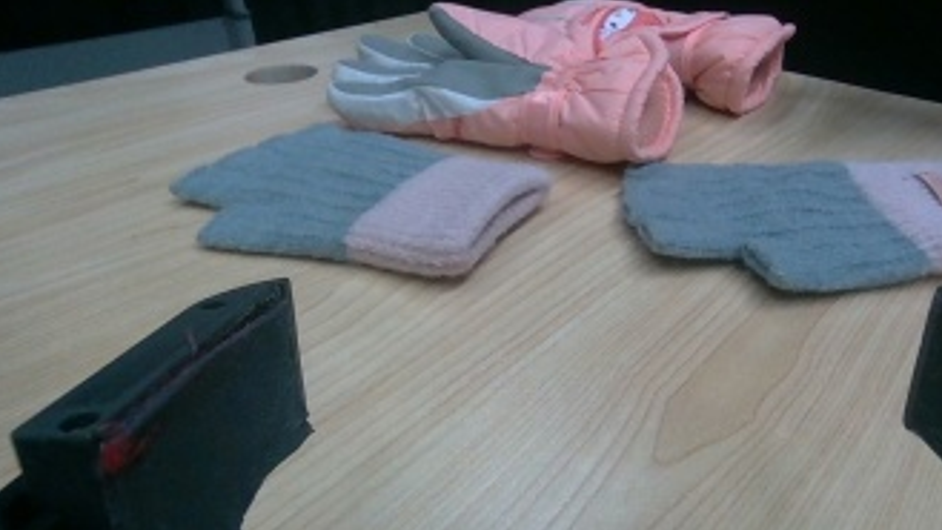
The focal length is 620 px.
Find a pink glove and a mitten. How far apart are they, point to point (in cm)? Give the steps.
Pink glove: pixel (725, 47), depth ≈ 35.5 cm
Mitten: pixel (333, 193), depth ≈ 26.8 cm
Offset in the image plane ≈ 21.7 cm
Depth offset = 35.5 − 26.8 = 8.7 cm
Straight-line distance = √(offset in the image plane² + depth offset²) = √(21.7² + 8.7²) = 23.4 cm
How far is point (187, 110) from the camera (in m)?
0.382
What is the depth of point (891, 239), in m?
0.240
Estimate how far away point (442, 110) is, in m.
0.321
